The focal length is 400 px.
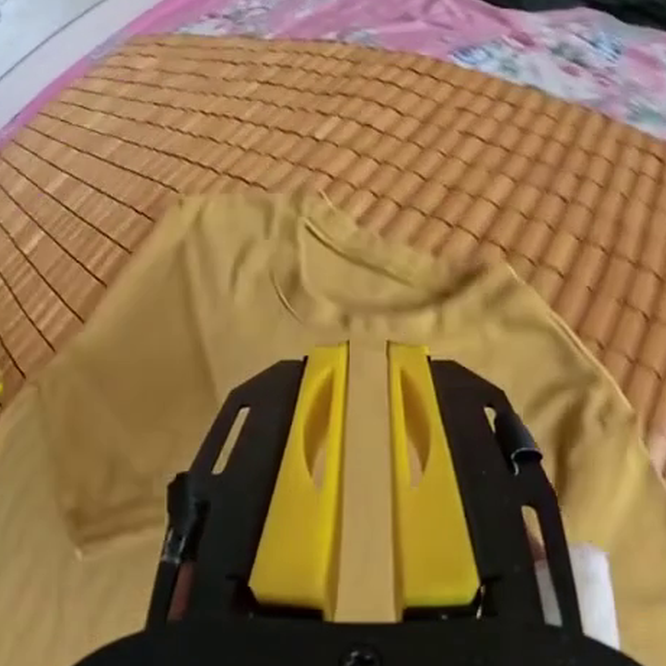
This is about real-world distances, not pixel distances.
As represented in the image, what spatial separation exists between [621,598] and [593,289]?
22.6 centimetres

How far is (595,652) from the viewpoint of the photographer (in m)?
0.038

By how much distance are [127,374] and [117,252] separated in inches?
6.11

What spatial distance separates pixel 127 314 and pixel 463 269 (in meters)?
0.300

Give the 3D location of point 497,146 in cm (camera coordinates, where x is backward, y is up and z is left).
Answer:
(-36.7, 19.1, -16.5)

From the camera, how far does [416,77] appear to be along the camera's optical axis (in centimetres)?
45.0

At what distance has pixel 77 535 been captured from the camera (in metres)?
0.265

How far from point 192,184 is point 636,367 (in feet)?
1.510

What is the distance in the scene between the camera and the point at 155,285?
0.363m

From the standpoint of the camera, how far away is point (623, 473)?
0.704 ft

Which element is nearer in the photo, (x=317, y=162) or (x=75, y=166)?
(x=317, y=162)

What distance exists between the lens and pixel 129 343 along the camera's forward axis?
1.110ft

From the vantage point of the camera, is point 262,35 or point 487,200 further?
point 262,35

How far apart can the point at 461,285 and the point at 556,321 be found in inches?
3.08

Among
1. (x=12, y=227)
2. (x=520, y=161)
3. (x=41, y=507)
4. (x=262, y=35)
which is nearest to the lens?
(x=41, y=507)

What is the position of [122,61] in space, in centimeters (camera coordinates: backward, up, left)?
(-71.8, 59.9, 47.4)

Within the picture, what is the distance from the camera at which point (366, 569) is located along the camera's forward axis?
0.224m

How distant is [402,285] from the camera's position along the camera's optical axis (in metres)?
0.312

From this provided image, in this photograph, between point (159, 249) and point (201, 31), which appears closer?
point (159, 249)

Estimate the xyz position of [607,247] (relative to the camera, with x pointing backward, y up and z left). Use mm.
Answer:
(-291, 74, -231)

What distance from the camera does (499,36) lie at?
0.482 metres

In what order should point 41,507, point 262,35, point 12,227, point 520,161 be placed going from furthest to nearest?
point 262,35, point 12,227, point 520,161, point 41,507
